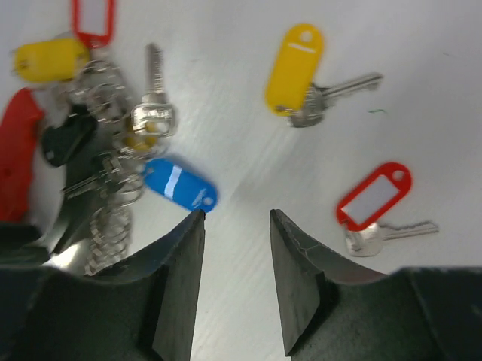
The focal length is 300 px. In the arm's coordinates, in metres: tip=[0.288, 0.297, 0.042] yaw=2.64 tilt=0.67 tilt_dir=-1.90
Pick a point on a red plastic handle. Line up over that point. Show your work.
Red plastic handle: pixel (93, 40)
Spot straight below the gripper: (244, 196)
Gap right in the picture ≈ -0.090 m
Gap up in the picture ≈ 0.091 m
Picture right, in the arm's axes = (cos(yaw), sin(yaw)) = (cos(2.64), sin(2.64)) = (-0.877, 0.481)
Picture up, in the arm's axes = (-sin(yaw), cos(yaw)) = (-0.481, -0.877)
Move = gap right · picture right + gap up · picture up = -0.090 · (-0.877, 0.481) + 0.091 · (-0.481, -0.877) = (0.035, -0.123) m
Target = tip + move = (0.288, 0.297) + (0.035, -0.123) = (0.323, 0.174) m
Distance to move = √(0.035² + (-0.123)²) = 0.128 m
Lined up before moving (within 0.02 m)? 0.128 ≥ 0.02, so no
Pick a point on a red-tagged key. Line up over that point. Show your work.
Red-tagged key: pixel (380, 191)
Spot straight below the gripper: (244, 196)
Gap right in the picture ≈ 0.078 m
Gap up in the picture ≈ 0.007 m
Picture right, in the arm's axes = (cos(yaw), sin(yaw)) = (cos(2.64), sin(2.64)) = (-0.877, 0.481)
Picture up, in the arm's axes = (-sin(yaw), cos(yaw)) = (-0.481, -0.877)
Move = gap right · picture right + gap up · picture up = 0.078 · (-0.877, 0.481) + 0.007 · (-0.481, -0.877) = (-0.072, 0.031) m
Target = tip + move = (0.288, 0.297) + (-0.072, 0.031) = (0.216, 0.328) m
Distance to move = √((-0.072)² + 0.031²) = 0.078 m
Lined up before moving (within 0.02 m)? 0.078 ≥ 0.02, so no
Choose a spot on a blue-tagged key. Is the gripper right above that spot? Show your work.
Blue-tagged key: pixel (166, 178)
Spot straight below the gripper: (244, 196)
Gap right in the picture ≈ -0.047 m
Gap up in the picture ≈ 0.012 m
Picture right, in the arm's axes = (cos(yaw), sin(yaw)) = (cos(2.64), sin(2.64)) = (-0.877, 0.481)
Picture up, in the arm's axes = (-sin(yaw), cos(yaw)) = (-0.481, -0.877)
Move = gap right · picture right + gap up · picture up = -0.047 · (-0.877, 0.481) + 0.012 · (-0.481, -0.877) = (0.035, -0.033) m
Target = tip + move = (0.288, 0.297) + (0.035, -0.033) = (0.323, 0.264) m
Distance to move = √(0.035² + (-0.033)²) = 0.048 m
Lined up (within 0.02 m)? 0.048 ≥ 0.02, so no
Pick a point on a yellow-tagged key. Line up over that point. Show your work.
Yellow-tagged key: pixel (303, 43)
Spot straight below the gripper: (244, 196)
Gap right in the picture ≈ 0.030 m
Gap up in the picture ≈ 0.086 m
Picture right, in the arm's axes = (cos(yaw), sin(yaw)) = (cos(2.64), sin(2.64)) = (-0.877, 0.481)
Picture up, in the arm's axes = (-sin(yaw), cos(yaw)) = (-0.481, -0.877)
Move = gap right · picture right + gap up · picture up = 0.030 · (-0.877, 0.481) + 0.086 · (-0.481, -0.877) = (-0.068, -0.061) m
Target = tip + move = (0.288, 0.297) + (-0.068, -0.061) = (0.220, 0.236) m
Distance to move = √((-0.068)² + (-0.061)²) = 0.091 m
Lined up before moving (within 0.02 m)? 0.091 ≥ 0.02, so no
